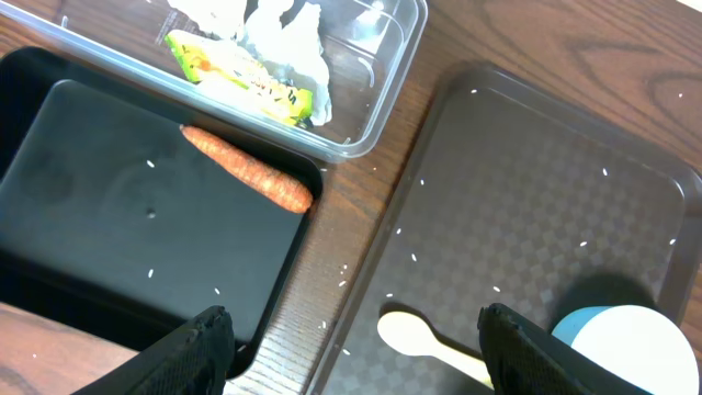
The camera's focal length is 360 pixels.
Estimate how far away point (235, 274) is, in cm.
31.4
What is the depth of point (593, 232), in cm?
35.0
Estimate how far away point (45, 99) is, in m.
0.311
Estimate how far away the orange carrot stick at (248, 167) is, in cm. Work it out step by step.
Physical size ≈ 13.3 cm
Endpoints: (185, 126), (310, 207)
Size in the image = √((310 - 185)² + (207 - 126)²) = 149 px
Distance from the camera = focal length · physical size / size in the image = 360 · 13.3 / 149 = 32.1 cm
